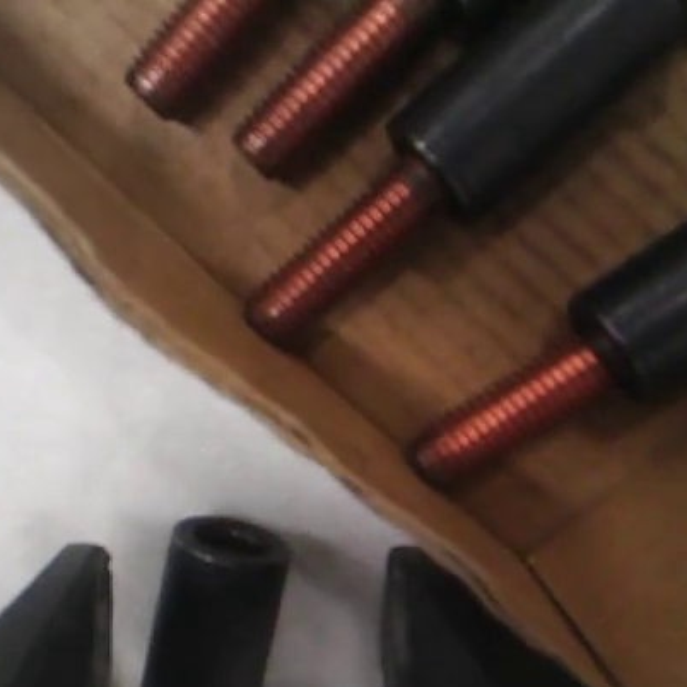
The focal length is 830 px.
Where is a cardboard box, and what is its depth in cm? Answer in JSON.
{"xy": [665, 564], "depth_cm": 10.6}
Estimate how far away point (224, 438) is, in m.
0.13
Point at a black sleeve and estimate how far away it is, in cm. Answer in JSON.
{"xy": [211, 650], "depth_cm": 12.1}
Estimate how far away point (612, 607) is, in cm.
10.7
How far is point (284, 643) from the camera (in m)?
0.14
